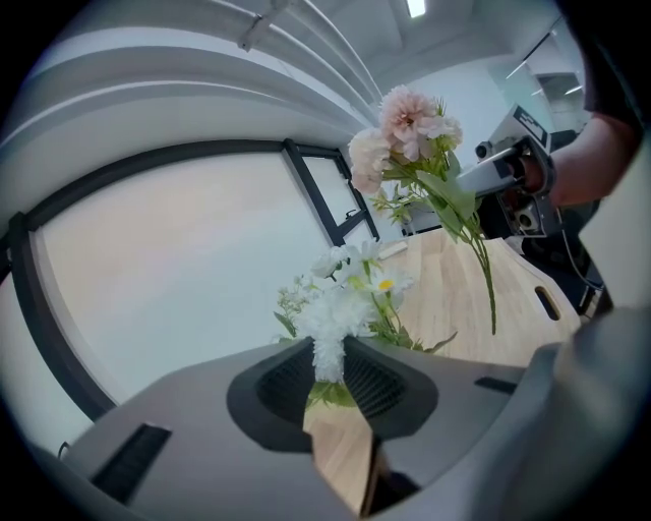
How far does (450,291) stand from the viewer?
0.389m

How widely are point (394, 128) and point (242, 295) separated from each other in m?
0.817

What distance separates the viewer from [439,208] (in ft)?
0.409

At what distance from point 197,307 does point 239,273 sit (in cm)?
25.6

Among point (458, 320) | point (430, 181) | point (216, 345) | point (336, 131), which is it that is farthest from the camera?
point (336, 131)

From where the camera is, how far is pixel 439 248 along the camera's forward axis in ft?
1.993

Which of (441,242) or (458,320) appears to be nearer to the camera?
(458,320)

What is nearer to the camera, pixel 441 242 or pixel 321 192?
pixel 441 242

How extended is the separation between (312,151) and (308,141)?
3.68 inches

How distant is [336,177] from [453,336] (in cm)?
172.6

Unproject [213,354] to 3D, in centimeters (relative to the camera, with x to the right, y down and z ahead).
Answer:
(-50.7, 41.7, 53.4)

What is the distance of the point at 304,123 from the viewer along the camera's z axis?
2.903 feet

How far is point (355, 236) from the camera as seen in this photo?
1.588 meters

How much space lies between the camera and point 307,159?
1.235 metres

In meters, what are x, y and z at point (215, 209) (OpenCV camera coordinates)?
(-0.562, -0.268, 0.656)

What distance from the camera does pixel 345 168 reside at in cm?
170.8

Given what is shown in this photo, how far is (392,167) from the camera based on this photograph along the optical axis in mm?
138
